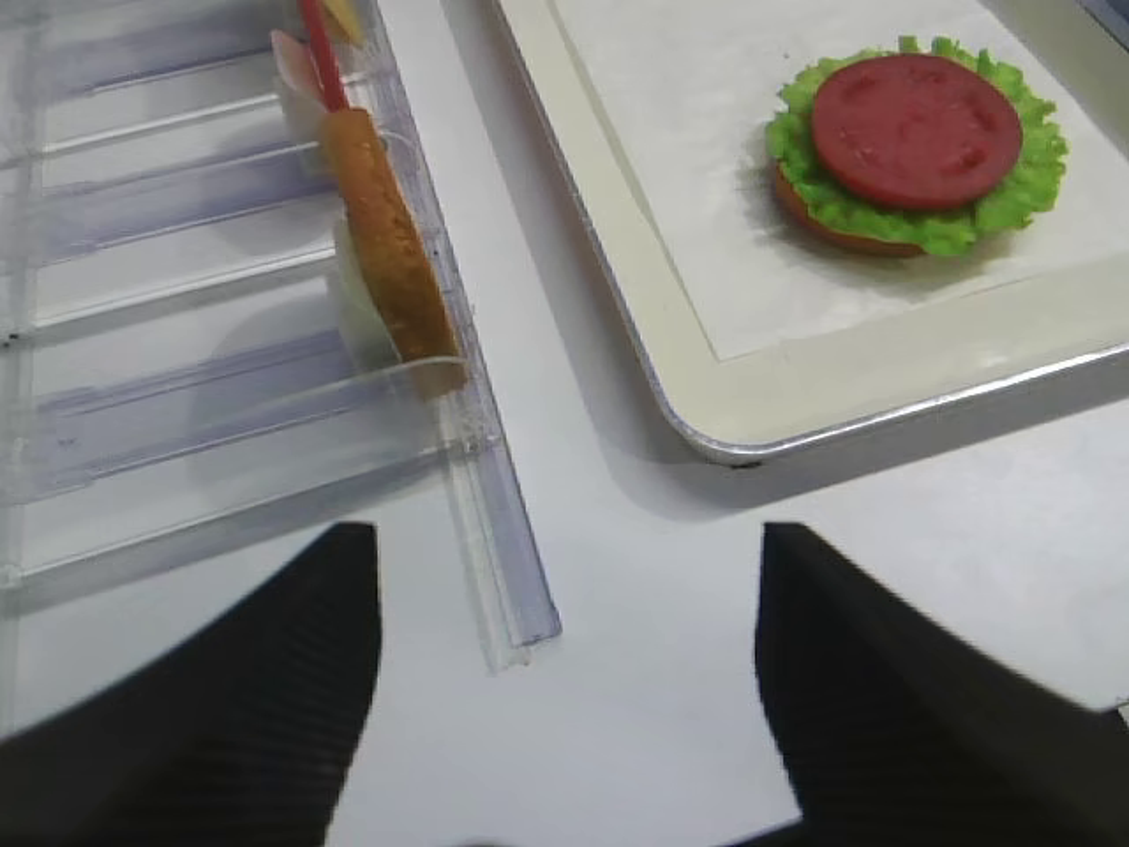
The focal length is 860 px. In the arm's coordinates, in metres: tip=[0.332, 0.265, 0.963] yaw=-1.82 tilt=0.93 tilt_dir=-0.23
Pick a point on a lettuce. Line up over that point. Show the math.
Lettuce: at (1029, 189)
Spot straight below the gripper: (581, 761)
Gap right in the picture ≈ 0.177 m
Gap up in the picture ≈ 0.201 m
Picture right, in the arm's axes = (cos(yaw), sin(yaw)) = (cos(-1.82), sin(-1.82)) = (-0.247, -0.969)
Picture up, in the arm's axes = (-sin(yaw), cos(yaw)) = (0.969, -0.247)
Move = gap right × picture right + gap up × picture up = 0.177 × (-0.247, -0.969) + 0.201 × (0.969, -0.247) = (0.151, -0.221) m
New position = tip + move = (0.332, 0.265) + (0.151, -0.221) = (0.483, 0.044) m
Length of the move = √(0.151² + (-0.221)²) = 0.268 m
Lined up before the move (within 0.02 m)? 0.268 ≥ 0.02, so no
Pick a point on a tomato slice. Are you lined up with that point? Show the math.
Tomato slice: at (911, 131)
Spot straight below the gripper: (581, 761)
Gap right in the picture ≈ 0.135 m
Gap up in the picture ≈ 0.227 m
Picture right, in the arm's axes = (cos(yaw), sin(yaw)) = (cos(-1.82), sin(-1.82)) = (-0.247, -0.969)
Picture up, in the arm's axes = (-sin(yaw), cos(yaw)) = (0.969, -0.247)
Move = gap right × picture right + gap up × picture up = 0.135 × (-0.247, -0.969) + 0.227 × (0.969, -0.247) = (0.187, -0.187) m
New position = tip + move = (0.332, 0.265) + (0.187, -0.187) = (0.519, 0.078) m
Length of the move = √(0.187² + (-0.187)²) = 0.264 m
Lined up (within 0.02 m)? 0.264 ≥ 0.02, so no
